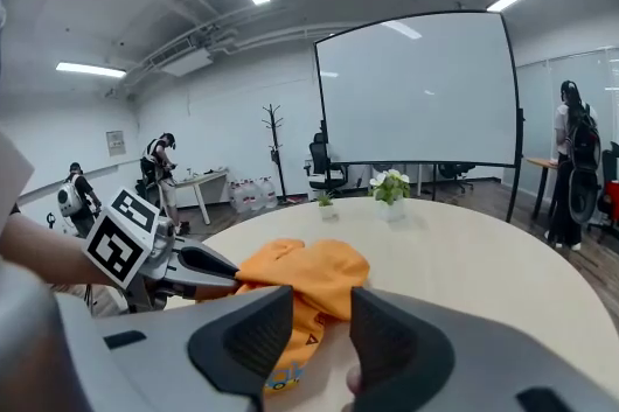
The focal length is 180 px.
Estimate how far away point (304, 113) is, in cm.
279.5
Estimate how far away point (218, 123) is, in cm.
290.6
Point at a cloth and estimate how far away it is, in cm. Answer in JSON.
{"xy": [322, 272], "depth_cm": 20.6}
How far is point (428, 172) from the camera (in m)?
2.794
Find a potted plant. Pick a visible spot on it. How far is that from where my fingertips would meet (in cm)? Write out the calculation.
Where the fingertips would meet: at (311, 286), depth ≈ 10.7 cm
Potted plant: at (390, 188), depth ≈ 46.4 cm
Ahead = object depth - fingertip depth = 46.4 - 10.7 = 35.7 cm
Right of the fingertips ≈ 19.3 cm
Down from the fingertips ≈ -9.5 cm
Total distance = √(ahead² + right² + down²) = √(35.7² + 19.3² + (-9.5)²) = 41.7 cm
